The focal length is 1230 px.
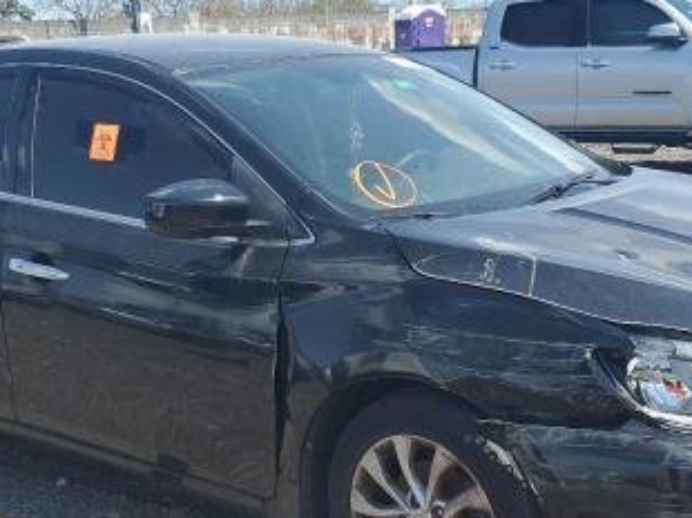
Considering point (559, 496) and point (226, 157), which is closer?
point (559, 496)

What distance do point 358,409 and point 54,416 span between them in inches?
54.3

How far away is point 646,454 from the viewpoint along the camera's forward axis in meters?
2.96

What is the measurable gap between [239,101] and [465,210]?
848mm

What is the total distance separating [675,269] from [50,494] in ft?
8.75

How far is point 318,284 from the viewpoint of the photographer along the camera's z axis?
11.7 ft

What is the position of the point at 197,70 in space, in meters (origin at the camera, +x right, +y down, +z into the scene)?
(-0.51, -0.65, 4.28)

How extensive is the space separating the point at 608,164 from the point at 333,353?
1.78m

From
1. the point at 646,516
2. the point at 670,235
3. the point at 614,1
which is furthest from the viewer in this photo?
the point at 614,1

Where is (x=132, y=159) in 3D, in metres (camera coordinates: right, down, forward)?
(-0.73, -0.34, 4.20)

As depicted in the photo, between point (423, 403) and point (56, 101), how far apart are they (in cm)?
197

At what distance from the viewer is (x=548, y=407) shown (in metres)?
3.10

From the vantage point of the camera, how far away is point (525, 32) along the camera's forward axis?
13.5m

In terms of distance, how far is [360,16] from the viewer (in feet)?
126

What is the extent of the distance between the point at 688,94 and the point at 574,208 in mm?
8875

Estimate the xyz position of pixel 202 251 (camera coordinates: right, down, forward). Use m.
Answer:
(-0.45, -0.02, 3.86)

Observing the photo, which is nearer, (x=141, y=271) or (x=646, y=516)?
(x=646, y=516)

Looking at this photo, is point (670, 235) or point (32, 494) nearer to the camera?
point (670, 235)

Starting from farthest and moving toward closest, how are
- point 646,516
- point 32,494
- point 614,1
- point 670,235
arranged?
point 614,1
point 32,494
point 670,235
point 646,516

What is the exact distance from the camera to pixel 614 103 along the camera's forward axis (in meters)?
12.9

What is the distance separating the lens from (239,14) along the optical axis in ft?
121

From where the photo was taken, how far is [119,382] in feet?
13.5

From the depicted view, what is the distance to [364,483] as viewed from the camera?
3515 millimetres
